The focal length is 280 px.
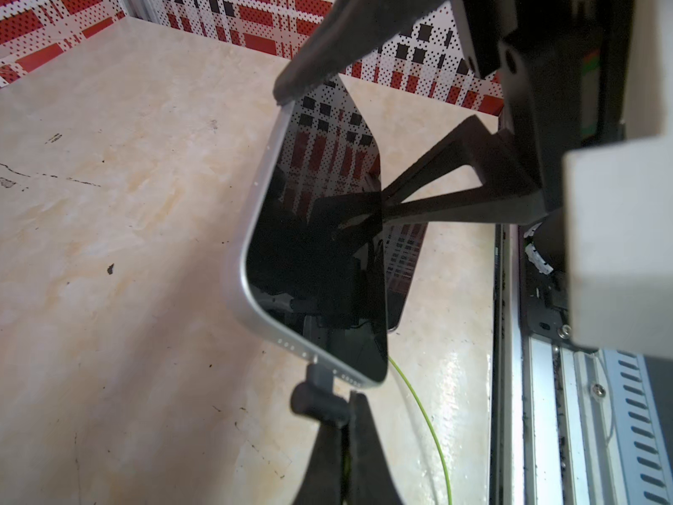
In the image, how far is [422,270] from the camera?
30.7 centimetres

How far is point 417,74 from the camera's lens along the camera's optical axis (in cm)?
51.3

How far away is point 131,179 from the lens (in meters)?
0.349

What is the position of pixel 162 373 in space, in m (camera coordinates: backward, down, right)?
(-0.244, 0.096, -0.146)

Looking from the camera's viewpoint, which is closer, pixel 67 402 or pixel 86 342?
pixel 67 402

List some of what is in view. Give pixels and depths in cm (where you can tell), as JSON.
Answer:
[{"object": "raised phone", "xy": [316, 244]}, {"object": "black plug", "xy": [318, 396], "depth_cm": 7.1}]

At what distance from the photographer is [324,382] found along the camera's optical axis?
0.076m

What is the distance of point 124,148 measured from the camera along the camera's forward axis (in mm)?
374

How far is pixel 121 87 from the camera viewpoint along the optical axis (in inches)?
17.25

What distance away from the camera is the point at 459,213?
129 millimetres

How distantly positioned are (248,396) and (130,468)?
8.9cm

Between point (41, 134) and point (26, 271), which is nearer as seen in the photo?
point (26, 271)

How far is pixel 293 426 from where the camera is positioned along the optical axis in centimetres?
22.9

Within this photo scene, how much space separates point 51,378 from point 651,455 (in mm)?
496

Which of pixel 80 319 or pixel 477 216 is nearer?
pixel 477 216

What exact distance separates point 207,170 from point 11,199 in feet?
0.677

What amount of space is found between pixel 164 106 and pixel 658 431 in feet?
2.163

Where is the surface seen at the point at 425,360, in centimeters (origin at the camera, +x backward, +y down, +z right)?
(-26.0, 9.2, 8.3)
